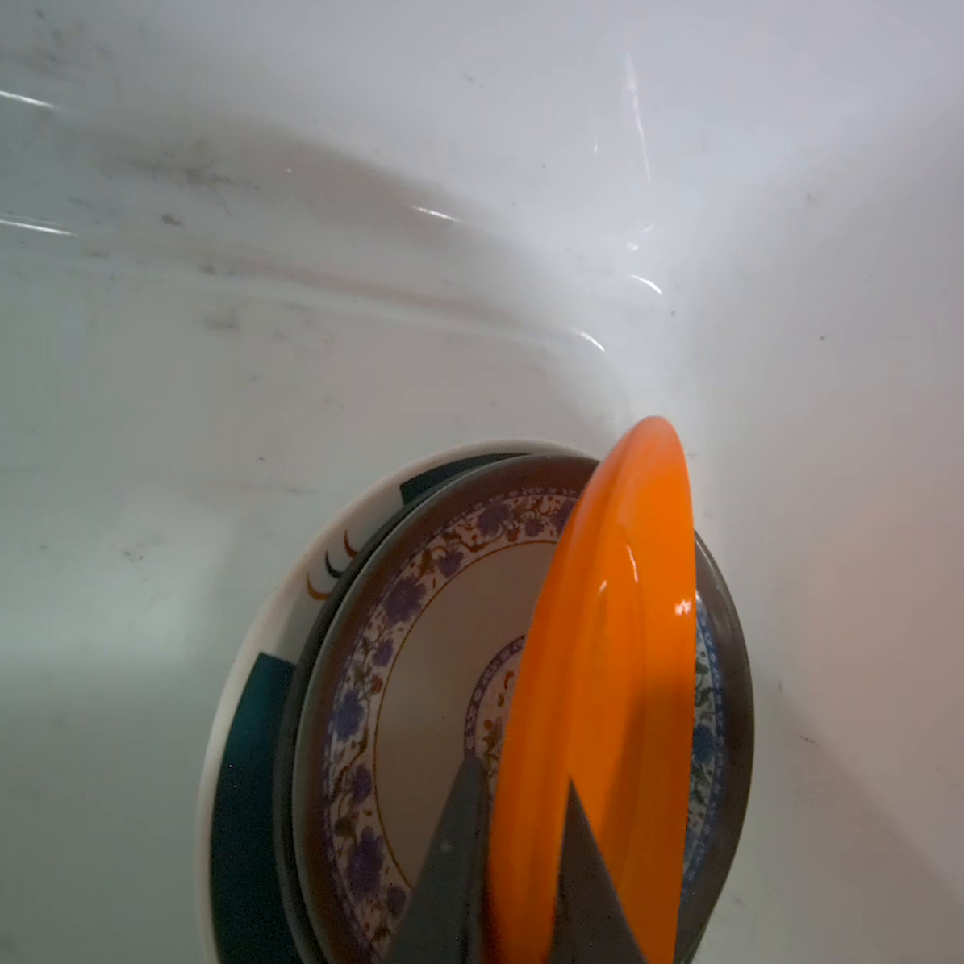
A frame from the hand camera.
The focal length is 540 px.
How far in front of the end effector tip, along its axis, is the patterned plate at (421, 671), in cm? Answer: 4.7 centimeters
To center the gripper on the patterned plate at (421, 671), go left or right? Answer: left
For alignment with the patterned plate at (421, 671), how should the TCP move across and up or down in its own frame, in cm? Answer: left 2.6 centimeters, then down 2.3 centimeters
